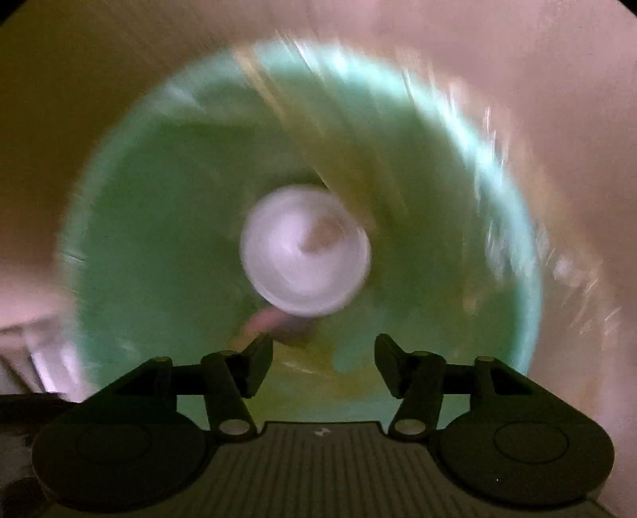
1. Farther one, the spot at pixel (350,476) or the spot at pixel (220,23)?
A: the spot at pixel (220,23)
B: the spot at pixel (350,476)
A
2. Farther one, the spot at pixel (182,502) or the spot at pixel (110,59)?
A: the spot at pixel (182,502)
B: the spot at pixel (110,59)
B
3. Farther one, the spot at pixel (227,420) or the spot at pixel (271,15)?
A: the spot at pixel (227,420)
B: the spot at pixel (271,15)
B
